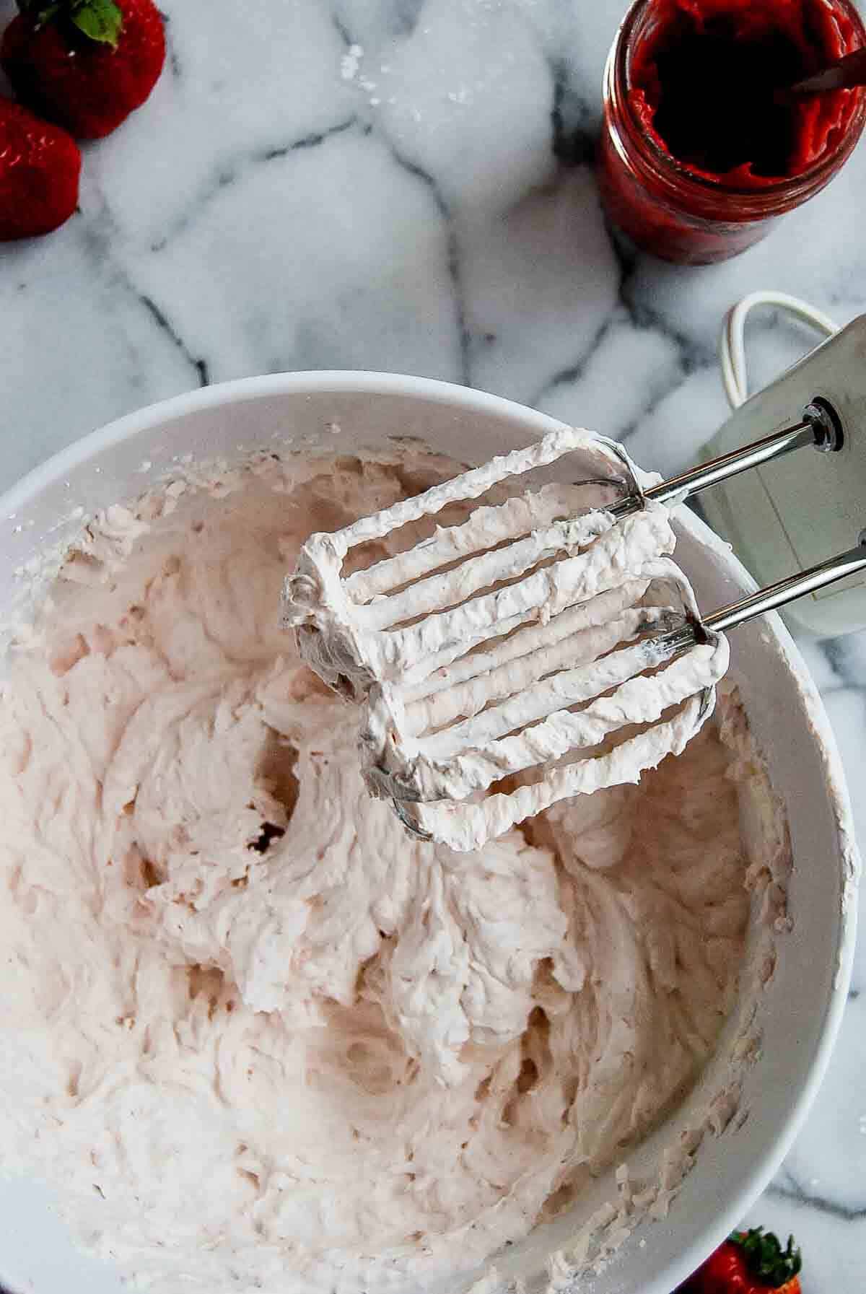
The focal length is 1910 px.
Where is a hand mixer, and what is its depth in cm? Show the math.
Position in the image: (532, 631)
Endpoints: (366, 709), (838, 445)
Apparent size = √((838 − 366)² + (709 − 445)²) = 541 px
True size ≈ 14.5 cm
Depth = focal length × true size / apparent size = 1910 × 14.5 / 541 = 51.2 cm
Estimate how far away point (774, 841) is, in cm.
61.8
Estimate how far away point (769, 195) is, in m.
0.615
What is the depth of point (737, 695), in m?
0.616
